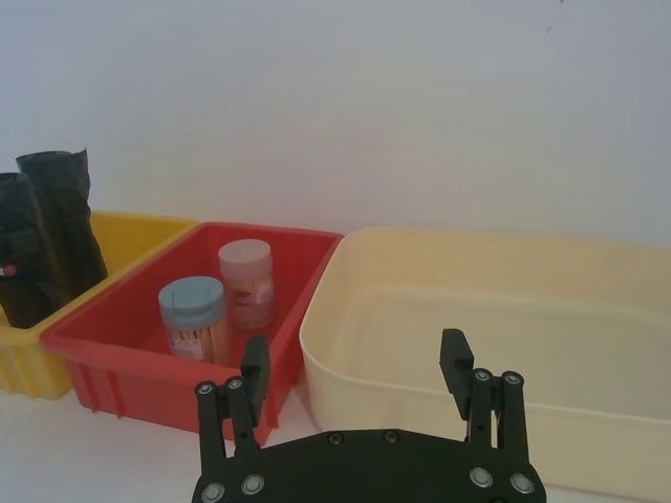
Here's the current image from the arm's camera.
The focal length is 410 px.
Can you estimate how far the spot at pixel (429, 206) is from the spot at pixel (420, 151)? Measure in cm. ~6.4 cm
depth from camera for the spot at pixel (420, 151)
Measure in cm. ~45.3 cm
Ranking the spot at pixel (108, 153) and the spot at pixel (127, 384) by distance from the camera, which comes out farther? the spot at pixel (108, 153)
Please report the distance between the lens and the spot at pixel (591, 378). Measure in cm. ~33.8 cm
depth of the spot at pixel (582, 131)
Measure in cm. ~41.8 cm
